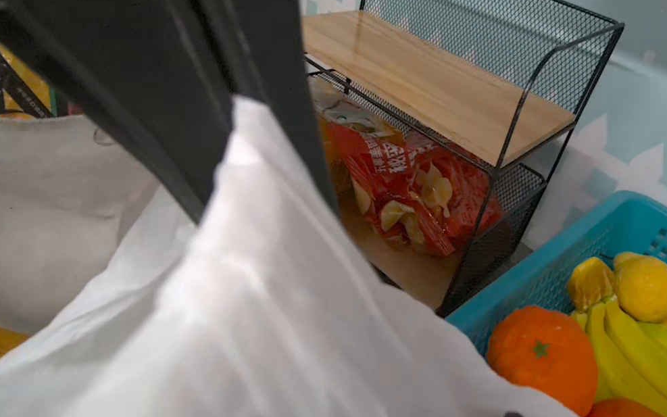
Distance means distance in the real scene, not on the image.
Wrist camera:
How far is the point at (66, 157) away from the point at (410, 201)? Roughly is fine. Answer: about 27 cm
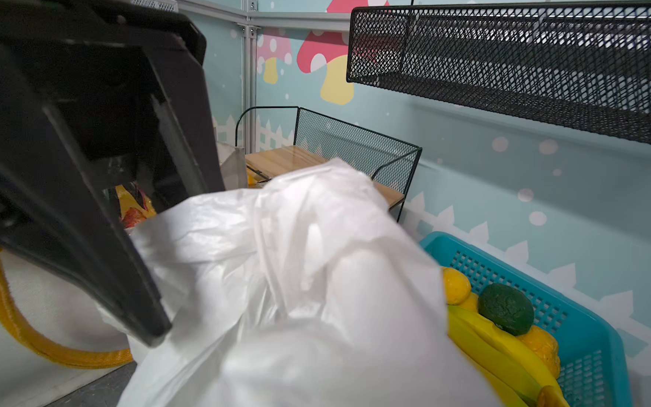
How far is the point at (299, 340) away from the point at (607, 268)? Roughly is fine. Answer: about 48 cm
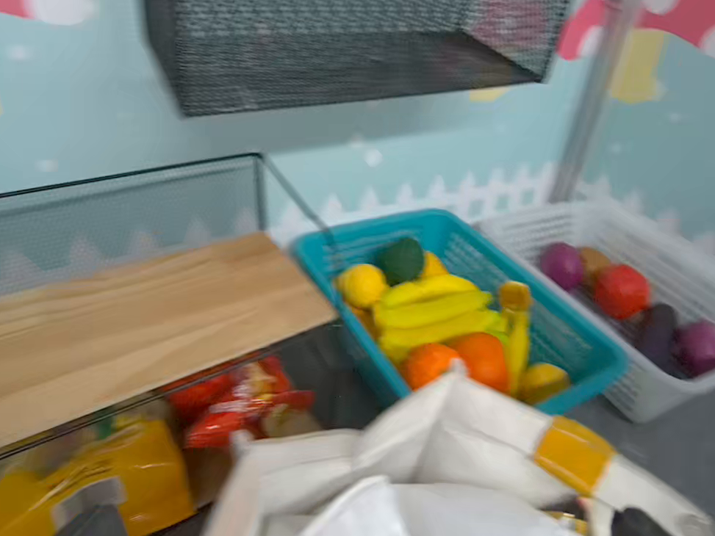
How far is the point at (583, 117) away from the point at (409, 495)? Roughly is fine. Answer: about 72 cm
